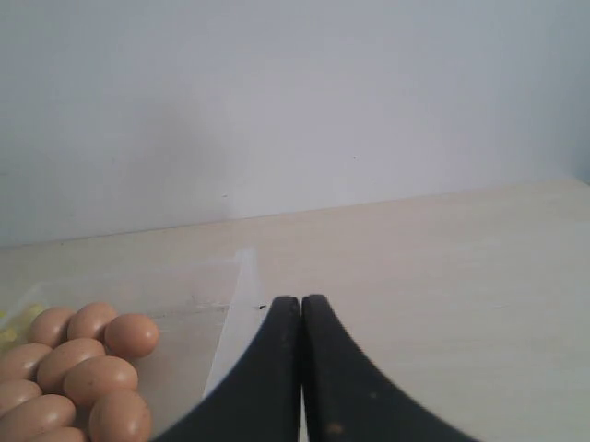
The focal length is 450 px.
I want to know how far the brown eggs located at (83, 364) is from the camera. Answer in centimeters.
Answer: Estimated at 38 cm.
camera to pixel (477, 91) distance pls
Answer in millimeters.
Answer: 643 mm or so.
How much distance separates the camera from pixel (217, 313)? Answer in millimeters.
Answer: Maybe 490 mm.
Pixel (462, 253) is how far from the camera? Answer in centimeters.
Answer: I'd estimate 56 cm.
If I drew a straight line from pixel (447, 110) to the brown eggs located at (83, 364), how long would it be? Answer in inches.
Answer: Approximately 22 in.
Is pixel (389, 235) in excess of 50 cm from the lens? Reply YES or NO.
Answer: YES
